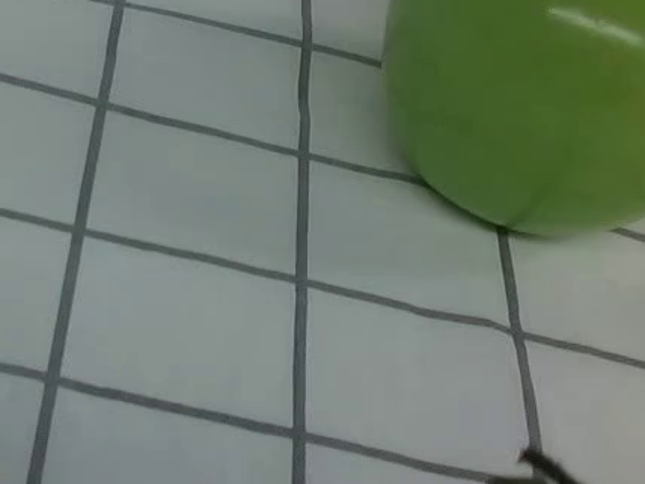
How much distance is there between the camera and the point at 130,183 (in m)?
0.296

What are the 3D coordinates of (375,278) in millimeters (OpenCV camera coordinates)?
(11, 8, 304)

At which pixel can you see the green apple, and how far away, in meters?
(579, 41), 0.283 meters

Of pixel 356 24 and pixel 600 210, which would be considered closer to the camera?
pixel 600 210

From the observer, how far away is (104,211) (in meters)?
0.288

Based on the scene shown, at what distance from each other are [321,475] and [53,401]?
53mm

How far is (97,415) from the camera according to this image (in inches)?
9.86

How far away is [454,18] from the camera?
0.292 metres

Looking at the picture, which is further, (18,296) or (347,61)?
(347,61)

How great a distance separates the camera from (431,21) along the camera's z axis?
0.297 meters

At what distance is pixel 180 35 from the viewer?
0.339 metres

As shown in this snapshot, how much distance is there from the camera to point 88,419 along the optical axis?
0.817 feet

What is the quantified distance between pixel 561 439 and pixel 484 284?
41 mm

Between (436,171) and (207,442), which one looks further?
(436,171)

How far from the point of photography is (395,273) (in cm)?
30.7

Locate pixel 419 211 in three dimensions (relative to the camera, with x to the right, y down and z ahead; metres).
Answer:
(0.022, -0.007, 0.324)

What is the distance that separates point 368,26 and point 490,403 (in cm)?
12.4

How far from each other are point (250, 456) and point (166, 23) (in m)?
0.130
